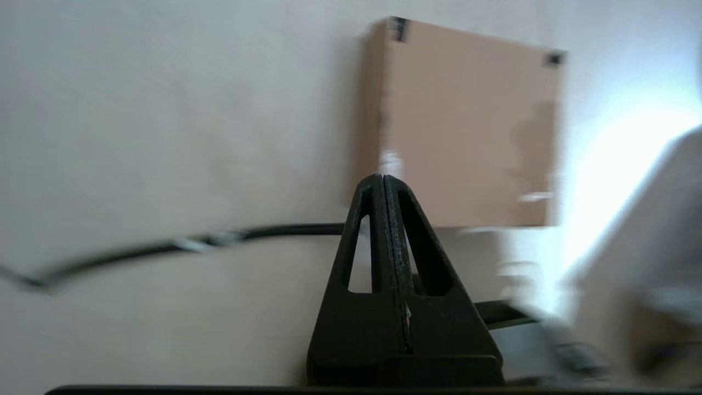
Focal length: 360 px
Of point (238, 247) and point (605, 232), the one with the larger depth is point (605, 232).
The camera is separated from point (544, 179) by 60.6 cm.
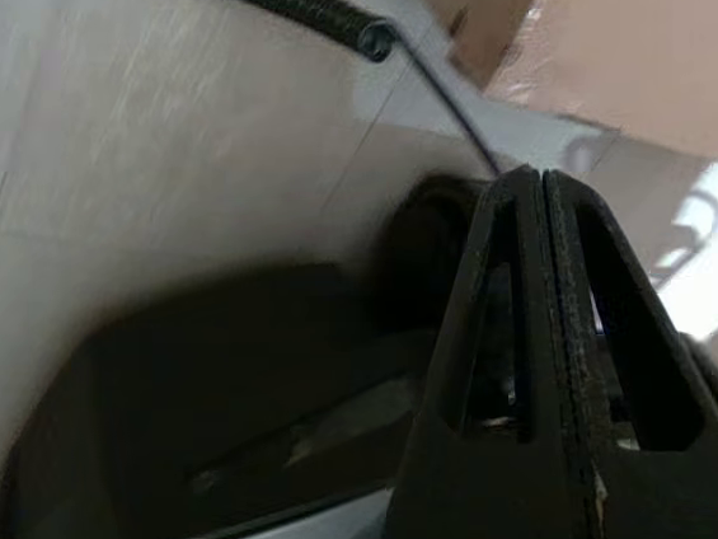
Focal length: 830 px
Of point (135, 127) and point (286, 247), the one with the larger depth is point (286, 247).
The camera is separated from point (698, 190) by 70.6 cm.
